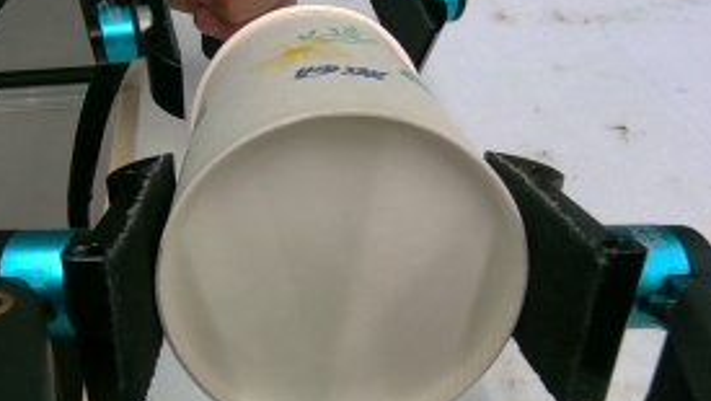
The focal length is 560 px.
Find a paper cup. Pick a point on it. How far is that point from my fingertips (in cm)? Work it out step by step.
Where the fingertips would meet: at (328, 259), depth ≈ 11.2 cm
Paper cup: at (342, 260), depth ≈ 8.1 cm
Forward = object depth − fingertip depth = 8.1 − 11.2 = -3.1 cm
Right of the fingertips ≈ 0.0 cm
Down from the fingertips ≈ -0.2 cm
Distance = √(forward² + right² + down²) = √((-3.1)² + 0.0² + (-0.2)²) = 3.1 cm
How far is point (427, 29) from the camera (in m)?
0.17
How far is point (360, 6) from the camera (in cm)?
39.4
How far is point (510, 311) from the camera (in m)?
0.09
